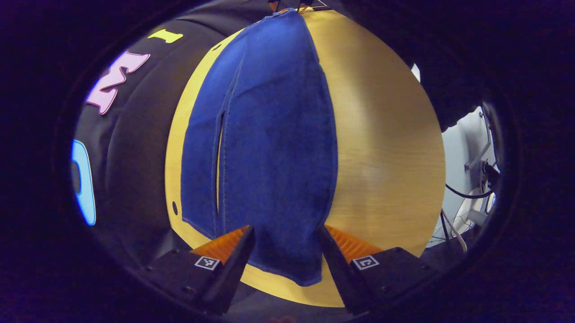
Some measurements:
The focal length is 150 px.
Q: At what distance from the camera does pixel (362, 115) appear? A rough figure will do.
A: Pixel (362, 115) has a depth from the camera of 130 mm.
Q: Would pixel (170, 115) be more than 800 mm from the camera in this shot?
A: no
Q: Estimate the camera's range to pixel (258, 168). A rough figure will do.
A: The camera depth at pixel (258, 168) is 178 mm.
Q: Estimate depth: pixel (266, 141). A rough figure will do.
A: Pixel (266, 141) is at a depth of 176 mm.
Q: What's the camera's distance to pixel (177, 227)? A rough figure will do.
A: Pixel (177, 227) lies at roughly 334 mm from the camera.
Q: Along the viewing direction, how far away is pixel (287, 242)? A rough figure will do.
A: Along the camera's viewing axis, pixel (287, 242) is 149 mm out.
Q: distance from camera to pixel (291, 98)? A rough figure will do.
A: From the viewpoint of this photo, pixel (291, 98) is 166 mm away.
